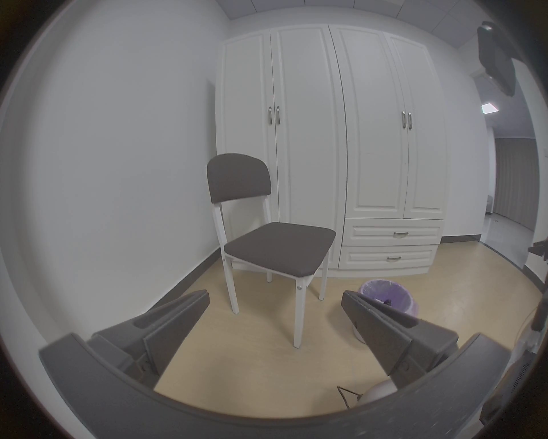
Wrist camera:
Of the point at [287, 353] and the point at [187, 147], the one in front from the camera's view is the point at [287, 353].
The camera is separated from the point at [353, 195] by 79cm.
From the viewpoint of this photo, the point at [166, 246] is 75cm away.
